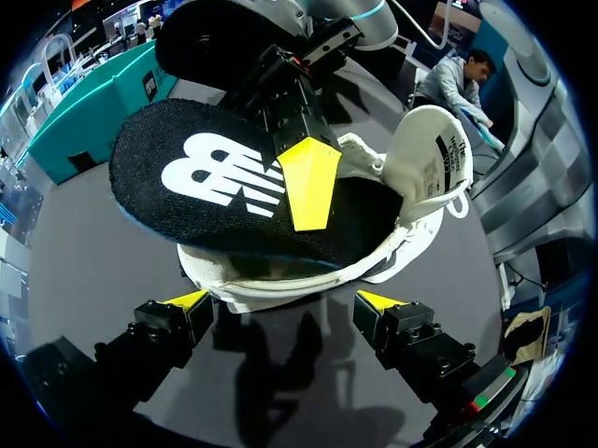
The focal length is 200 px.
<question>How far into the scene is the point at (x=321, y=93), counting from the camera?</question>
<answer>It's about 36.0 cm away.</answer>
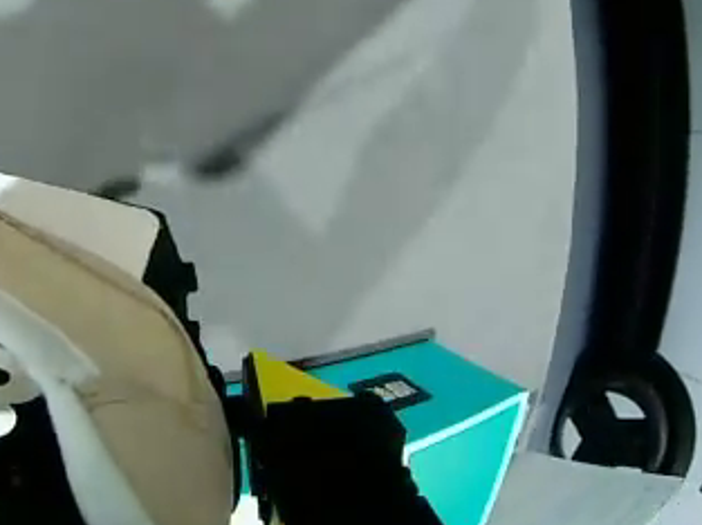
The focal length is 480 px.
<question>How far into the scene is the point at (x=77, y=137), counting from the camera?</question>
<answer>It's about 28.0 cm away.</answer>
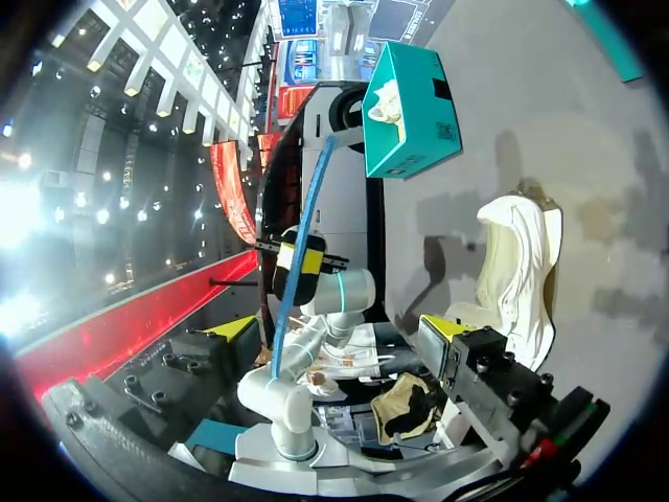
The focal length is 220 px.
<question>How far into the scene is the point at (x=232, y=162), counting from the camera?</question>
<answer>It's about 564.3 cm away.</answer>
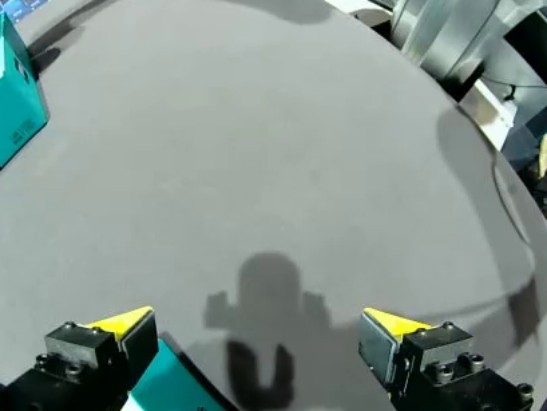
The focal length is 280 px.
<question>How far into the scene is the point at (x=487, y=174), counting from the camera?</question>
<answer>It's about 39.2 cm away.</answer>
